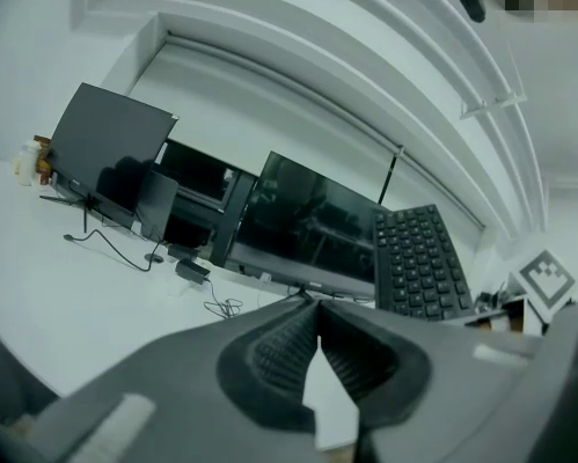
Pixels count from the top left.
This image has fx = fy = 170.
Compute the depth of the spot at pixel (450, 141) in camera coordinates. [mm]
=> About 852 millimetres.
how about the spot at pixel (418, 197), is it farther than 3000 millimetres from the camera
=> No.
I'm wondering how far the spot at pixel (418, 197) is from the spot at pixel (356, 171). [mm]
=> About 628 millimetres.
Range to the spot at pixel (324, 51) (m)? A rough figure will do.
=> About 0.66 metres.
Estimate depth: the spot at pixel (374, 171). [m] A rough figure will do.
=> About 1.03 metres.
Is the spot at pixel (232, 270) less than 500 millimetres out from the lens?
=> No.
